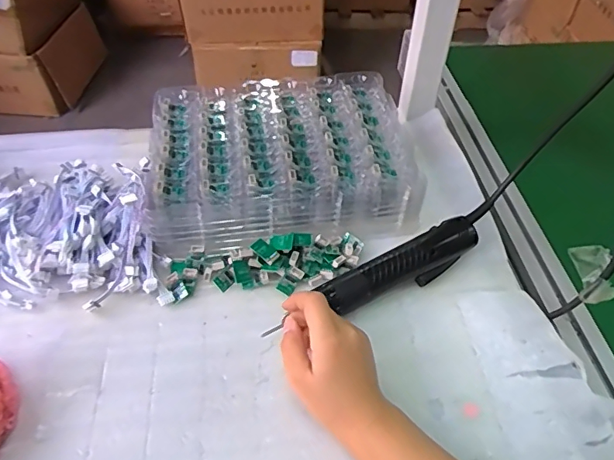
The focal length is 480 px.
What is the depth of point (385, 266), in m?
0.45
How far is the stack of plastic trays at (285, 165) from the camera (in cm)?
55.5
